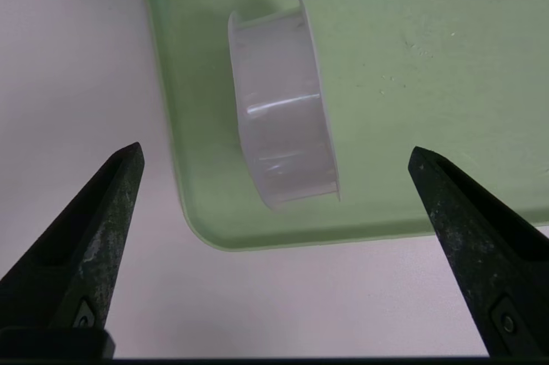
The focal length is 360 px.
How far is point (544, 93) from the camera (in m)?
0.22
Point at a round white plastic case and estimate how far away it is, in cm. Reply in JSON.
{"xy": [282, 116], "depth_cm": 14.0}
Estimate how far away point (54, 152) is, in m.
0.27
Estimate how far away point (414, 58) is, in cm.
22.3
